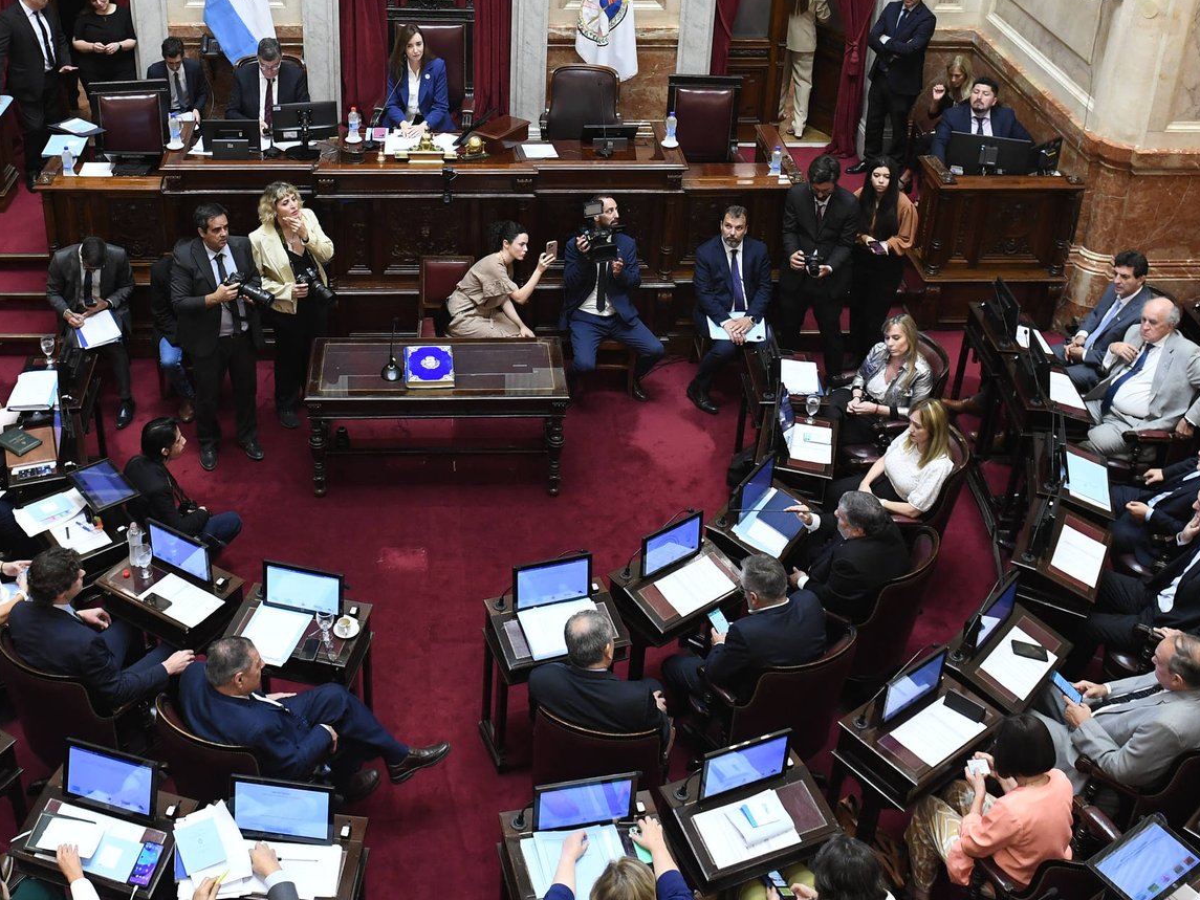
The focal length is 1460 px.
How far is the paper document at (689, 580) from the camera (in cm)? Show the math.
Endpoints: (667, 603), (724, 569)
Real size ≈ 29.1 cm
Size in the image = √((724 − 667)² + (603 − 569)²) = 66 px
Distance = focal length × real size ÷ size in the image = 1460 × 29.1 ÷ 66 = 643.7 cm
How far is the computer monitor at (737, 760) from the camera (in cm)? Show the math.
Endpoints: (697, 774), (789, 744)
Real size ≈ 35.3 cm
Size in the image = √((789 − 697)² + (774 − 744)²) = 97 px
Distance = focal length × real size ÷ size in the image = 1460 × 35.3 ÷ 97 = 531.3 cm
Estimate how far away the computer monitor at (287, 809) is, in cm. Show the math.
Endpoints: (229, 803), (332, 814)
Real size ≈ 36.5 cm
Size in the image = √((332 − 229)² + (814 − 803)²) = 104 px
Distance = focal length × real size ÷ size in the image = 1460 × 36.5 ÷ 104 = 512.4 cm
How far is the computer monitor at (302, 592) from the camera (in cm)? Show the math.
Endpoints: (262, 582), (341, 597)
Real size ≈ 34.5 cm
Size in the image = √((341 − 262)² + (597 − 582)²) = 80 px
Distance = focal length × real size ÷ size in the image = 1460 × 34.5 ÷ 80 = 629.6 cm
